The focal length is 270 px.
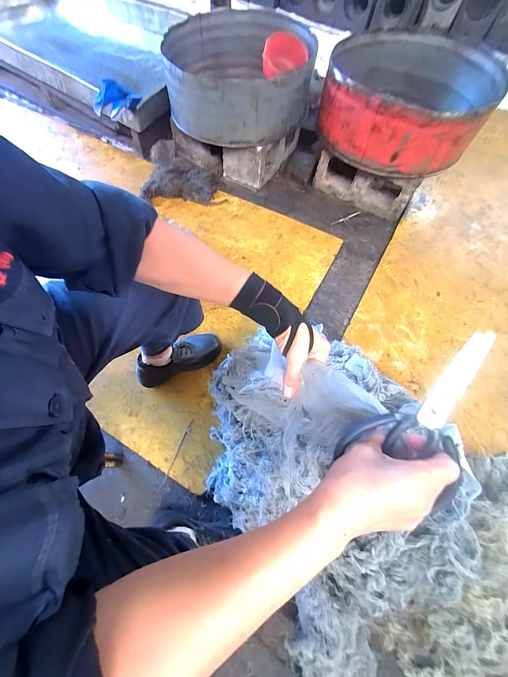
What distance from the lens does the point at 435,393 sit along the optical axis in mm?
266

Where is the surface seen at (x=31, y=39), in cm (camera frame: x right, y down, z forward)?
(-134.0, -178.8, 155.3)

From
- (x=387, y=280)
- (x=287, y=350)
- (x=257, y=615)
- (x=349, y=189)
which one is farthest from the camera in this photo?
(x=349, y=189)

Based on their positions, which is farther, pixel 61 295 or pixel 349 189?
pixel 349 189

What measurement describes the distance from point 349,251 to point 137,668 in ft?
3.686

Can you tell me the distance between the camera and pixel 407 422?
275 millimetres

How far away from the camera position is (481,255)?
1078mm

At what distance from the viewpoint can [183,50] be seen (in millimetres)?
1095

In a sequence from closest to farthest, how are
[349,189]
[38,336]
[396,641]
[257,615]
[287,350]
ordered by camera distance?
[257,615] < [38,336] < [287,350] < [396,641] < [349,189]

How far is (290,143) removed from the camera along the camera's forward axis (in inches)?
49.24

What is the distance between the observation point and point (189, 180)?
115.5cm

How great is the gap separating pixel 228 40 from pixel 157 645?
1.761 m

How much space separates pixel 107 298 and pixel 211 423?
0.482 meters

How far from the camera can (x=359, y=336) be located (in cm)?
91.1

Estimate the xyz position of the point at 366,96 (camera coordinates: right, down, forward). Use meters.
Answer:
(0.326, -0.716, 0.838)

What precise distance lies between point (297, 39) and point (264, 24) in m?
0.182

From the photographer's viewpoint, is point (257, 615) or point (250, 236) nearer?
point (257, 615)

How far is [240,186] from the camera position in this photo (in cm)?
119.5

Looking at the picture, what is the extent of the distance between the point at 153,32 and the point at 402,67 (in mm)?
1379

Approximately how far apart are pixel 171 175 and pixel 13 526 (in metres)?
1.304

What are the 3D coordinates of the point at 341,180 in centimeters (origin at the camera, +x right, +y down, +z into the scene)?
(35.8, -66.0, 117.4)

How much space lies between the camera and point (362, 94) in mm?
842

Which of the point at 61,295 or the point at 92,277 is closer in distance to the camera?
the point at 92,277
